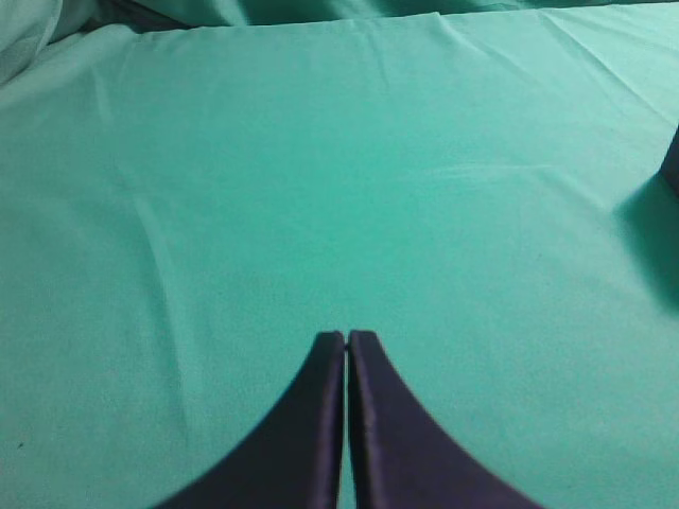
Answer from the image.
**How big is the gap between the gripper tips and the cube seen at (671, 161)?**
The Euclidean distance from the gripper fingertips to the cube seen at (671, 161) is 35.0 cm.

